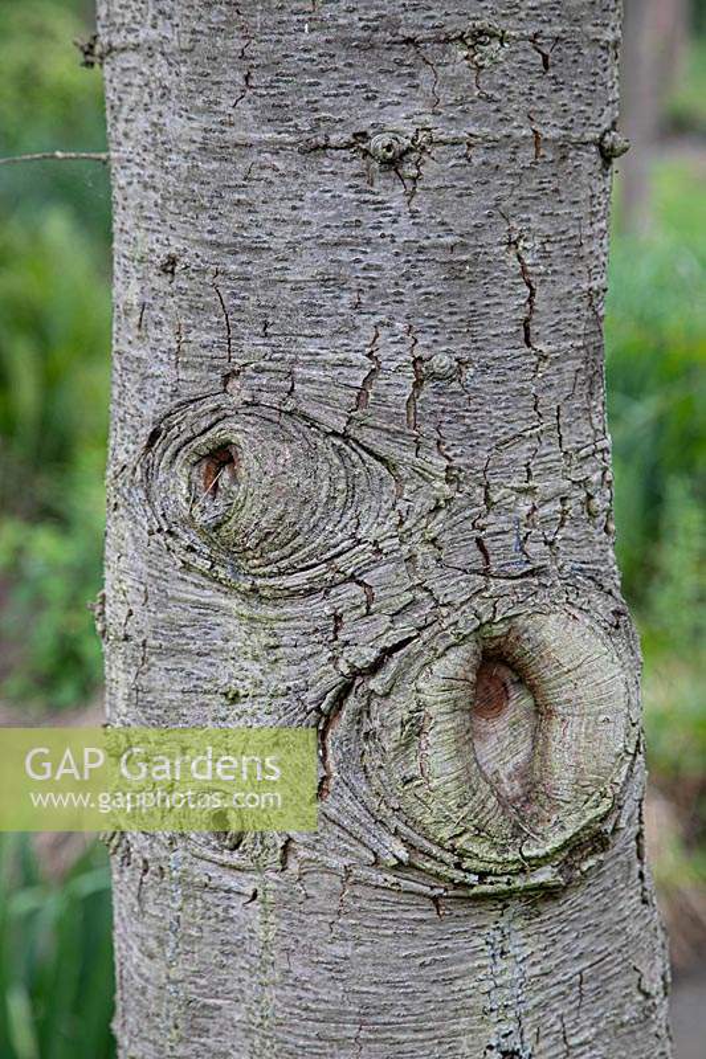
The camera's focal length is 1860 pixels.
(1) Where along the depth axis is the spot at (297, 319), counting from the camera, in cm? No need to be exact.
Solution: 78 centimeters
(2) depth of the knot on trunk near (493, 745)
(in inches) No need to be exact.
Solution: 33 inches
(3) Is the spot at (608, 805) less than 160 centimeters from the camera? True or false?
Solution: true
